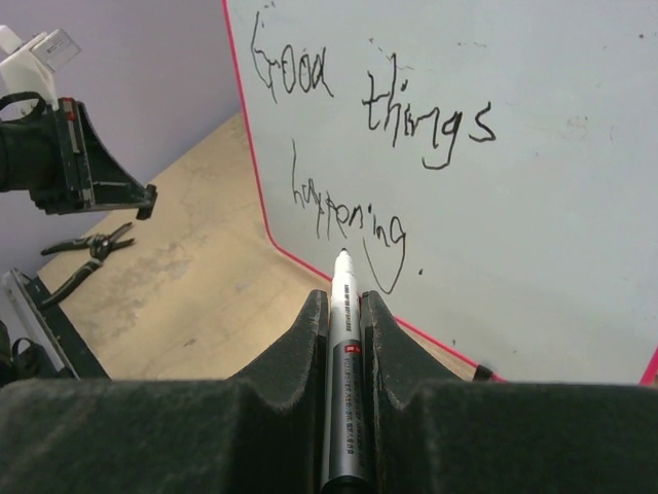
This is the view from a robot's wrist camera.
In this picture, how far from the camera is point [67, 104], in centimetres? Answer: 40.5cm.
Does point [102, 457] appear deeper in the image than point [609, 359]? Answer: No.
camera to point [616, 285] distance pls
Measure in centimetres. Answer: 25.9cm.
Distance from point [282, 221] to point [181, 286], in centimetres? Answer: 17.9cm.
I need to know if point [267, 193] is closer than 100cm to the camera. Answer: Yes.
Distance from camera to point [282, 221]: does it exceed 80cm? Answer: No.
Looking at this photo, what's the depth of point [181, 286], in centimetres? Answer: 59.9cm.
